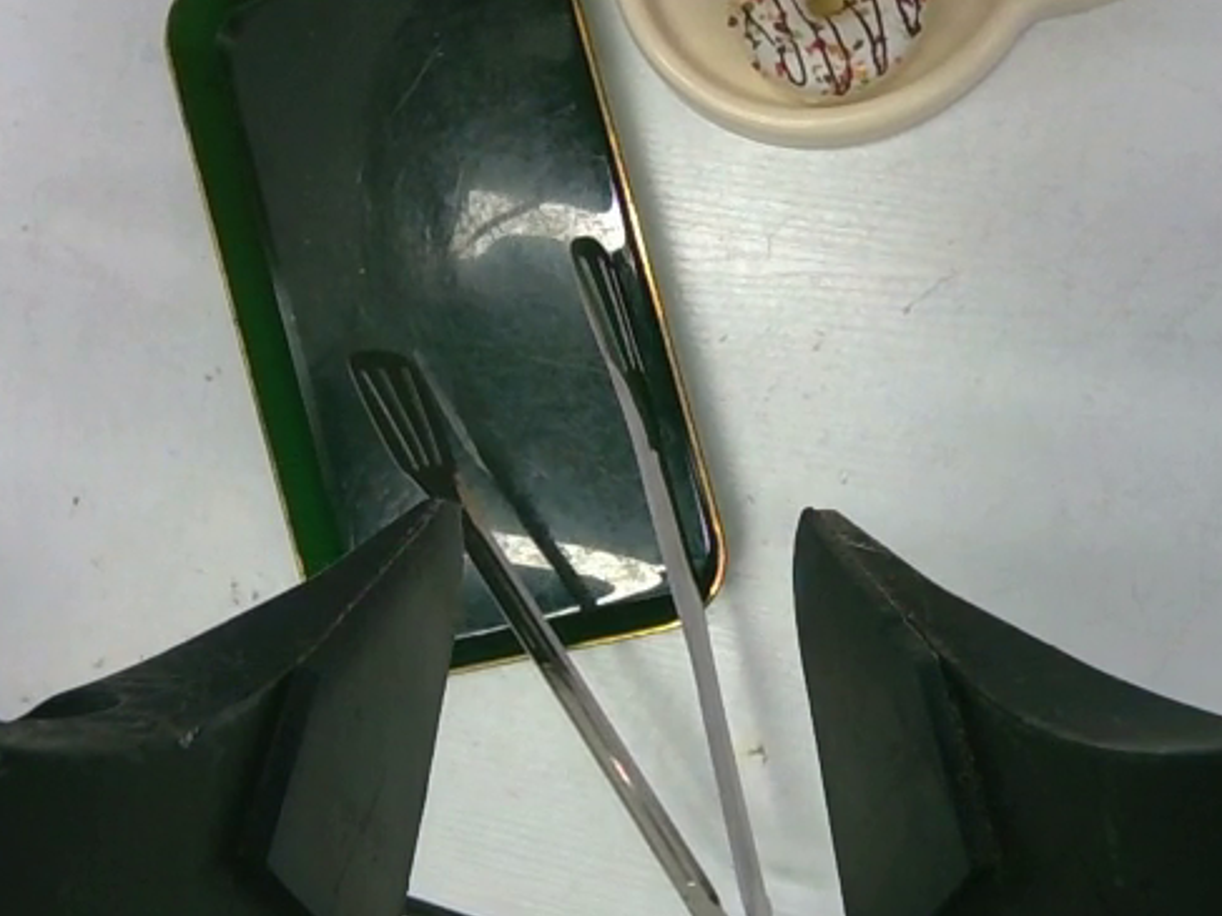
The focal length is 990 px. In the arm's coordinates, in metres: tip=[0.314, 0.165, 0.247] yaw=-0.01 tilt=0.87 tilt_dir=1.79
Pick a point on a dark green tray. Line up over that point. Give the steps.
Dark green tray: at (402, 134)
Where the gripper would land: (798, 432)
Gap right in the picture ≈ -0.167 m
Gap up in the picture ≈ 0.124 m
Picture right, in the arm's axes = (cos(yaw), sin(yaw)) = (cos(-0.01), sin(-0.01)) = (1.000, -0.010)
Picture up, in the arm's axes = (-sin(yaw), cos(yaw)) = (0.010, 1.000)
Move = gap right · picture right + gap up · picture up = -0.167 · (1.000, -0.010) + 0.124 · (0.010, 1.000) = (-0.166, 0.126) m
New position = tip + move = (0.314, 0.165) + (-0.166, 0.126) = (0.148, 0.291) m
Length of the move = √((-0.166)² + 0.126²) = 0.208 m
Lined up already (within 0.02 m)? 0.208 ≥ 0.02, so no
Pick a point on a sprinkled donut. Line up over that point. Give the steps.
Sprinkled donut: at (831, 1)
Where the gripper would land: (798, 432)
Gap right in the picture ≈ 0.014 m
Gap up in the picture ≈ 0.154 m
Picture right, in the arm's axes = (cos(yaw), sin(yaw)) = (cos(-0.01), sin(-0.01)) = (1.000, -0.010)
Picture up, in the arm's axes = (-sin(yaw), cos(yaw)) = (0.010, 1.000)
Move = gap right · picture right + gap up · picture up = 0.014 · (1.000, -0.010) + 0.154 · (0.010, 1.000) = (0.016, 0.154) m
New position = tip + move = (0.314, 0.165) + (0.016, 0.154) = (0.330, 0.319) m
Length of the move = √(0.016² + 0.154²) = 0.155 m
Lined up already (within 0.02 m)? 0.155 ≥ 0.02, so no
